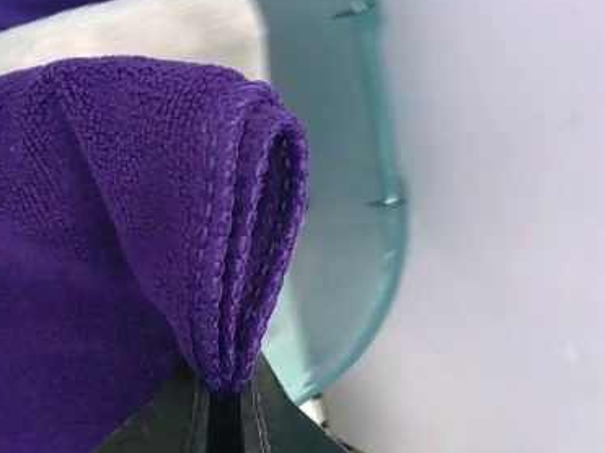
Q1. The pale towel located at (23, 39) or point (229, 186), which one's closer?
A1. point (229, 186)

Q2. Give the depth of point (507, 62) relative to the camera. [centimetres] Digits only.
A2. 29.5

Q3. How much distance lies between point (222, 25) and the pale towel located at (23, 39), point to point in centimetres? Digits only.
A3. 8.5

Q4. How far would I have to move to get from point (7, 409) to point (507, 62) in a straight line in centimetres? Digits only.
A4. 24.6

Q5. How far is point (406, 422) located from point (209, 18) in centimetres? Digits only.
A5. 30.2

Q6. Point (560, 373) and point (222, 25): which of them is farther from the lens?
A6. point (560, 373)

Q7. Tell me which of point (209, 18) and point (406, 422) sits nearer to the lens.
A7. point (209, 18)

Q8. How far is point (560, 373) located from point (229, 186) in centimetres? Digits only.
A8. 28.3

